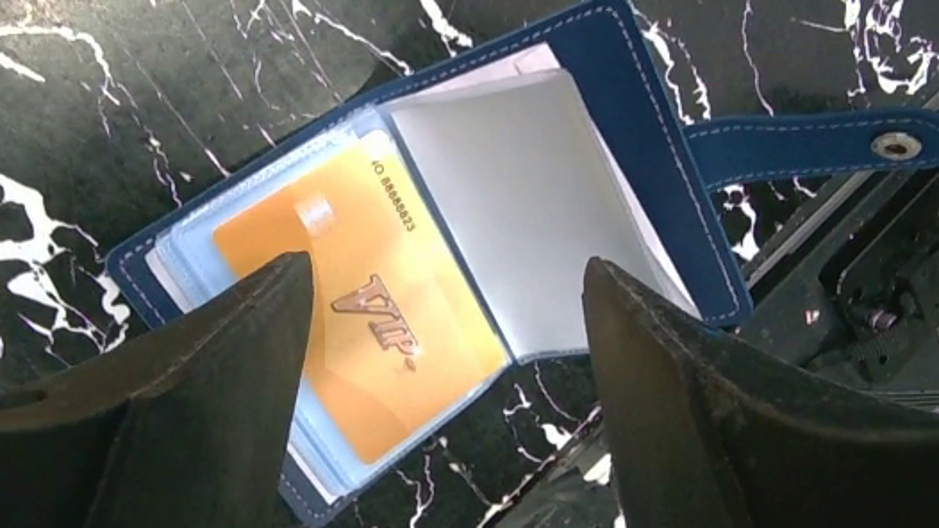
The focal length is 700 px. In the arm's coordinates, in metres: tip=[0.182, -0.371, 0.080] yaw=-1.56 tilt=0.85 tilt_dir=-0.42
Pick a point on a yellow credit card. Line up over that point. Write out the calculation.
Yellow credit card: pixel (402, 338)
Where the gripper would land: (366, 231)
Gap right in the picture ≈ 0.011 m
Gap up in the picture ≈ -0.033 m
Picture right, in the arm's axes = (cos(yaw), sin(yaw)) = (cos(-1.56), sin(-1.56)) = (0.011, -1.000)
Picture up, in the arm's axes = (-sin(yaw), cos(yaw)) = (1.000, 0.011)
Move = gap right * picture right + gap up * picture up = 0.011 * (0.011, -1.000) + (-0.033) * (1.000, 0.011) = (-0.033, -0.011) m
Goal = tip + move = (0.182, -0.371) + (-0.033, -0.011) = (0.149, -0.382) m
Distance to move = sqrt((-0.033)^2 + (-0.011)^2) = 0.035 m
Lined up before the move (within 0.02 m)? 0.035 >= 0.02, so no
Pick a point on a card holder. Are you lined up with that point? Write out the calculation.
Card holder: pixel (541, 154)
Where the gripper would land: (366, 231)
Gap right in the picture ≈ 0.036 m
Gap up in the picture ≈ 0.023 m
Picture right, in the arm's axes = (cos(yaw), sin(yaw)) = (cos(-1.56), sin(-1.56)) = (0.011, -1.000)
Picture up, in the arm's axes = (-sin(yaw), cos(yaw)) = (1.000, 0.011)
Move = gap right * picture right + gap up * picture up = 0.036 * (0.011, -1.000) + 0.023 * (1.000, 0.011) = (0.023, -0.036) m
Goal = tip + move = (0.182, -0.371) + (0.023, -0.036) = (0.205, -0.407) m
Distance to move = sqrt(0.023^2 + (-0.036)^2) = 0.043 m
Lined up (within 0.02 m)? 0.043 >= 0.02, so no
